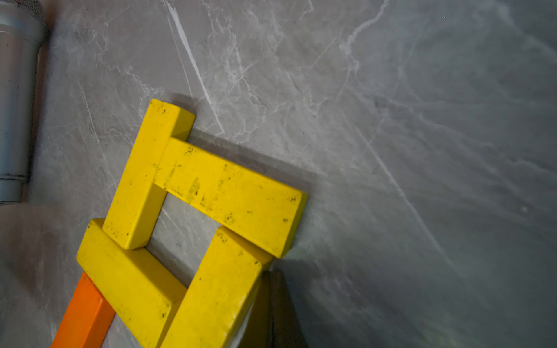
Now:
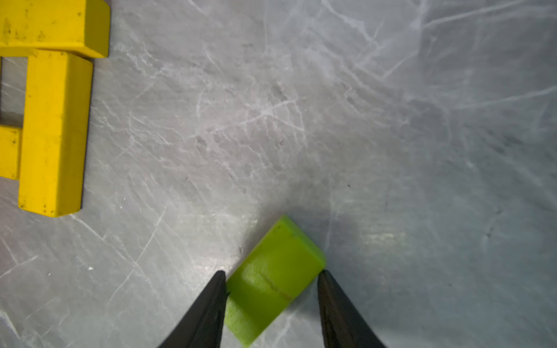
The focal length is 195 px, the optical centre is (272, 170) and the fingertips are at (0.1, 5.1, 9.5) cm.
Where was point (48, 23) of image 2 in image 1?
[243, 209]
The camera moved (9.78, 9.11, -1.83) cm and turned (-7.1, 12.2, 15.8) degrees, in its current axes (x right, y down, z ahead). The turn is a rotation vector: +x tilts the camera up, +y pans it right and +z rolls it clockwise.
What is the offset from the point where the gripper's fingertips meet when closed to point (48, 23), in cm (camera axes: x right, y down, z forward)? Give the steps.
Same point in image 1: (243, 209)
Lens distortion: small
With the camera's turn undone = (243, 209) rotated by (7.1, -12.2, -15.8) degrees = (209, 198)
Disparity in y = 198 - 23 = 175 px
Pixels from centre = 198 - 170 = 28 px
Depth = (focal length × move down - pixels from centre × move ahead) / disparity = (195 × 9.11 - 28 × (-1.83)) / 175 = (1776.45 - (-51.24)) / 175 = 1827.69 / 175 = 10.4 cm
Right of the camera ≈ -12.0 cm
Down from the camera ≈ -7.3 cm
Offset = (right, down, depth) - fingertips = (-12.0, -7.3, 10.4) - (0.1, 5.1, 9.5) = (-12.1, -12.4, 0.9) cm
Would the fingertips close on that exact spot? no
